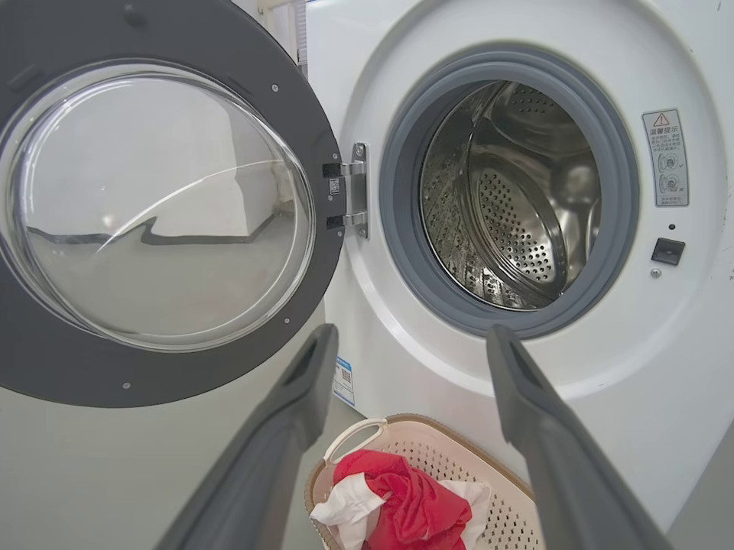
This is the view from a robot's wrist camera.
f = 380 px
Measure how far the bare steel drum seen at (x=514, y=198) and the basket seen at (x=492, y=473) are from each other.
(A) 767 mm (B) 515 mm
(B) 515 mm
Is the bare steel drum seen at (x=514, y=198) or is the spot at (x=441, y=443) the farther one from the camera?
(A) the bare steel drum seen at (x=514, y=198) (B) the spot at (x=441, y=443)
(A) the bare steel drum seen at (x=514, y=198)
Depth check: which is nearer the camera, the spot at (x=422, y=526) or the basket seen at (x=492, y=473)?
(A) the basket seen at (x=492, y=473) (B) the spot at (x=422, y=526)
(B) the spot at (x=422, y=526)
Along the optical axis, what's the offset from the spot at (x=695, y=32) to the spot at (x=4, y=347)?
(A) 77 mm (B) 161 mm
(B) 161 mm
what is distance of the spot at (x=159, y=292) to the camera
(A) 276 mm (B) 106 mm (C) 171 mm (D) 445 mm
(D) 445 mm
